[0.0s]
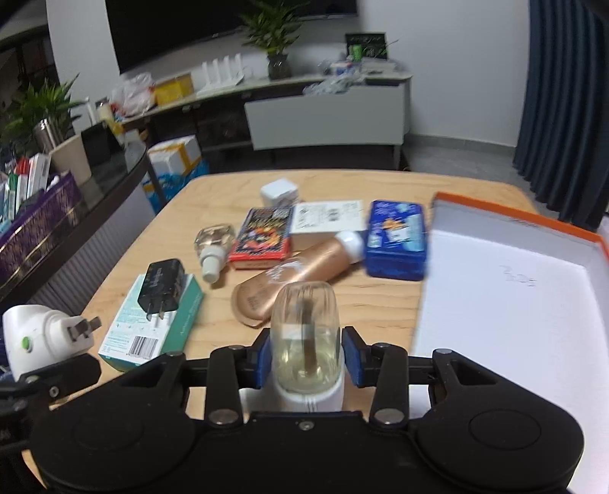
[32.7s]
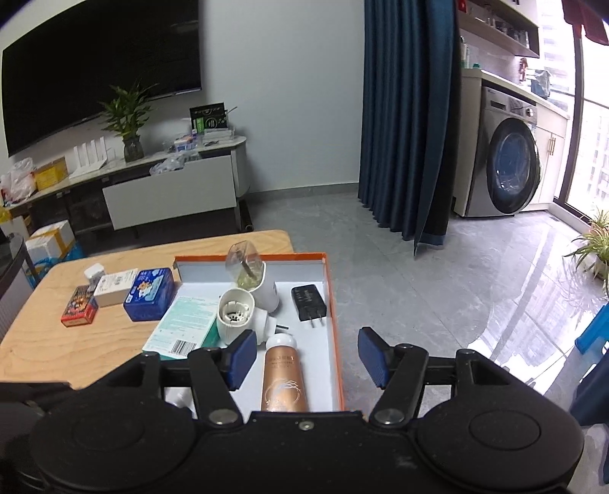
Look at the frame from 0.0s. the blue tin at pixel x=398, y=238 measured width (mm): 58
